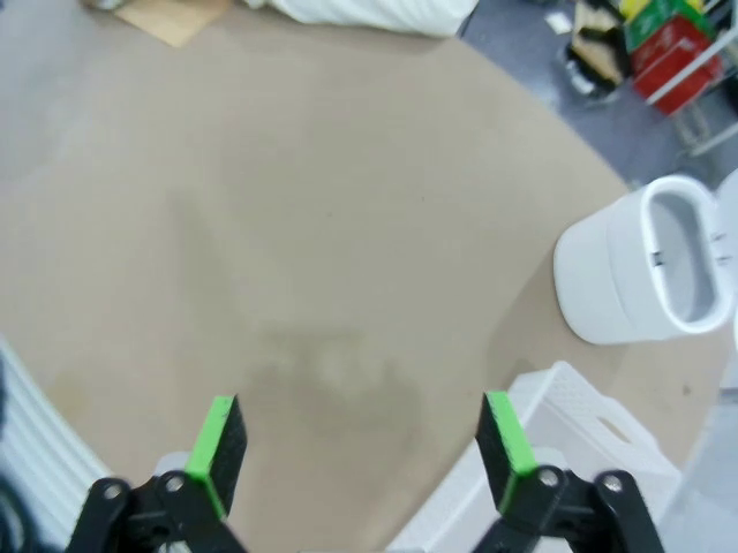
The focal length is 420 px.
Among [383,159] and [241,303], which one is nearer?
[241,303]

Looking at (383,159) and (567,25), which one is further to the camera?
(567,25)

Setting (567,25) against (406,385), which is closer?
(406,385)

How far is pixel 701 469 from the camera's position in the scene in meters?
1.176

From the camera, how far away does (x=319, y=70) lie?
0.399 metres

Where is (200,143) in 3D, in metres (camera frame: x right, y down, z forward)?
(-0.165, -0.137, 0.367)

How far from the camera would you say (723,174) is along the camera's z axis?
5.447 ft

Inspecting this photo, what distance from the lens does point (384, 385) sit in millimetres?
355

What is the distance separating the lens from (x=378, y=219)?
0.379 m

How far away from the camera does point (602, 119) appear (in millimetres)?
1554

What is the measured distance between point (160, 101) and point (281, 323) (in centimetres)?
26.4

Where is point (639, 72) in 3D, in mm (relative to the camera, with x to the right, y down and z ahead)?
(1309, -1042, 1554)

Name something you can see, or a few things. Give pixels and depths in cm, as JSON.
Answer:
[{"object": "round white bin", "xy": [610, 277], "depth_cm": 30.7}]

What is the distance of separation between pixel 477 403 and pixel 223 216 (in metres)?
0.286

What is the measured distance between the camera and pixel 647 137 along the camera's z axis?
159.1 cm

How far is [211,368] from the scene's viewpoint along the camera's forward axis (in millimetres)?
336

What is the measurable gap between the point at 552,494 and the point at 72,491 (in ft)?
1.501

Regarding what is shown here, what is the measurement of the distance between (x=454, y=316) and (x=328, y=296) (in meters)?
0.115
